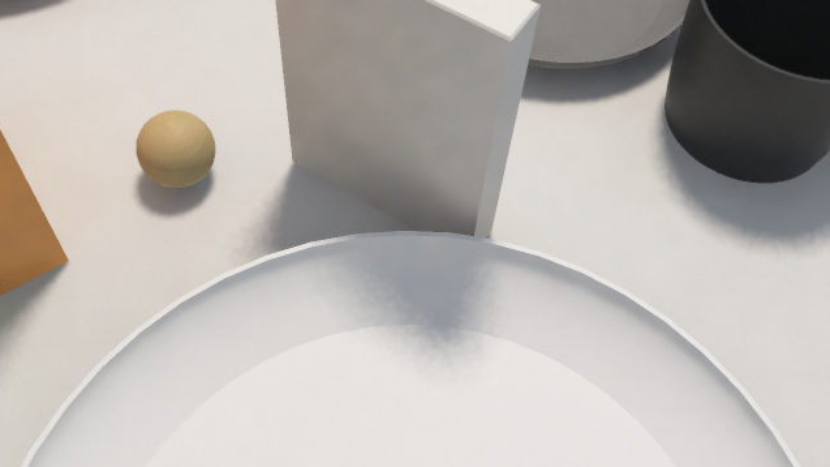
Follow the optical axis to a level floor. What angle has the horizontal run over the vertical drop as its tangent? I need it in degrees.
33 degrees.
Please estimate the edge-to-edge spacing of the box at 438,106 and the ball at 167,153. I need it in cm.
3.0 cm.
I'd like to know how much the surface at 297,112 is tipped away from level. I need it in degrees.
90 degrees.
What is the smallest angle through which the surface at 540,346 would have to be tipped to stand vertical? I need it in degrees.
67 degrees.
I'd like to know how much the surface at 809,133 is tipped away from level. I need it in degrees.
86 degrees.
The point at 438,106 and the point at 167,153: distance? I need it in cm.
11.6 cm.
